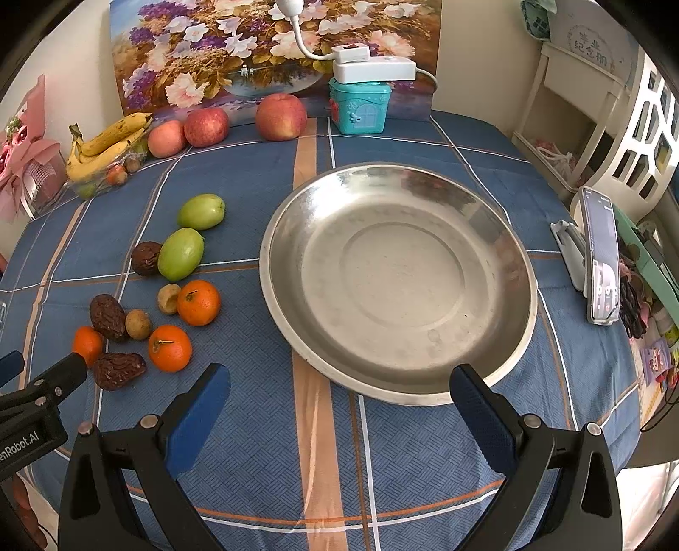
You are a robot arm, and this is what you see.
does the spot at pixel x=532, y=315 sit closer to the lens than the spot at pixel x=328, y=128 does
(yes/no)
Yes.

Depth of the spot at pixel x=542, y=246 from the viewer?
9.5 inches.

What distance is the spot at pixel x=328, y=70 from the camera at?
12.1 inches.

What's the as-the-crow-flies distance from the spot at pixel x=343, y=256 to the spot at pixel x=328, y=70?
13.3 inches.

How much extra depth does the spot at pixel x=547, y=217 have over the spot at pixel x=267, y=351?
3.5 inches.

